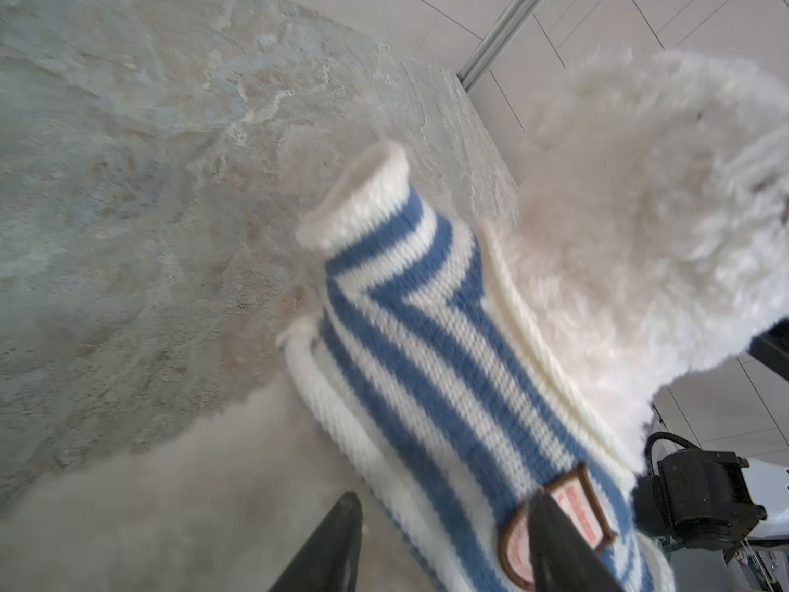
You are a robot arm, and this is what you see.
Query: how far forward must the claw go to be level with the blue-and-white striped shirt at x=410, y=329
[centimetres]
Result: 2.7 cm
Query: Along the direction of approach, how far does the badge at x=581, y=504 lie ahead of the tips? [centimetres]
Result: 0.6 cm
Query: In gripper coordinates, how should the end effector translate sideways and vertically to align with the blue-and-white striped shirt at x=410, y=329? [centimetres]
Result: Left: 0.9 cm, up: 3.7 cm
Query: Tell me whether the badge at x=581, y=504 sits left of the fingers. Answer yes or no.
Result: No
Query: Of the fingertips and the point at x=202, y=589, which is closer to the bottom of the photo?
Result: The point at x=202, y=589
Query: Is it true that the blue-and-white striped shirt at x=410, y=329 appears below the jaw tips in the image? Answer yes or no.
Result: No
